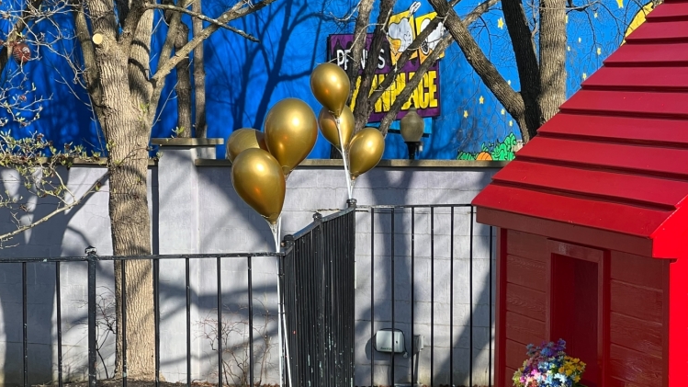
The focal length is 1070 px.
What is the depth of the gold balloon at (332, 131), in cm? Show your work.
Endpoints: (345, 105), (345, 146)
Actual span ≈ 27.8 cm
Span in the image = 146 − 105 = 41 px
Distance = focal length × actual span / span in the image = 1070 × 27.8 / 41 = 725.5 cm
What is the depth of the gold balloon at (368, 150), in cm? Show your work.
Endpoints: (366, 127), (366, 171)
Actual span ≈ 30.8 cm
Span in the image = 171 − 127 = 44 px
Distance = focal length × actual span / span in the image = 1070 × 30.8 / 44 = 749.0 cm
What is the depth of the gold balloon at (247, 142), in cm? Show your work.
Endpoints: (226, 149), (264, 135)
Actual span ≈ 23.9 cm
Span in the image = √((264 − 226)² + (149 − 135)²) = 40 px
Distance = focal length × actual span / span in the image = 1070 × 23.9 / 40 = 639.3 cm
